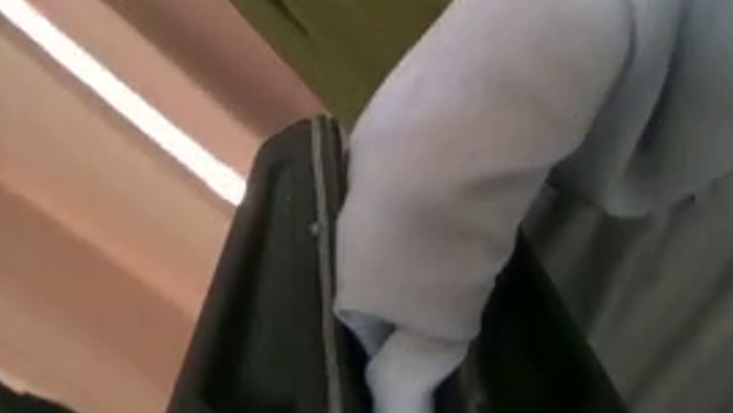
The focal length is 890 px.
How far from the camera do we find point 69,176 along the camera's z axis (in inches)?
24.34

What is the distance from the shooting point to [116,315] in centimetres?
68.2

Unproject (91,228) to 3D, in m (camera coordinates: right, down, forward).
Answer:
(-0.208, 0.016, 0.656)

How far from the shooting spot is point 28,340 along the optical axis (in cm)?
64.1

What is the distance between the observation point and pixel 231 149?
0.631 m

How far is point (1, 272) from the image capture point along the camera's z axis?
2.010 feet

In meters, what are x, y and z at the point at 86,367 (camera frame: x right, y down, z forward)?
(-0.218, 0.125, 0.673)

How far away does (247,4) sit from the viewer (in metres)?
0.607

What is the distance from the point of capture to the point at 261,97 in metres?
0.638

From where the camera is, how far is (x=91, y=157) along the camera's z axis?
604 millimetres

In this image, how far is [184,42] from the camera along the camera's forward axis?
23.28 inches
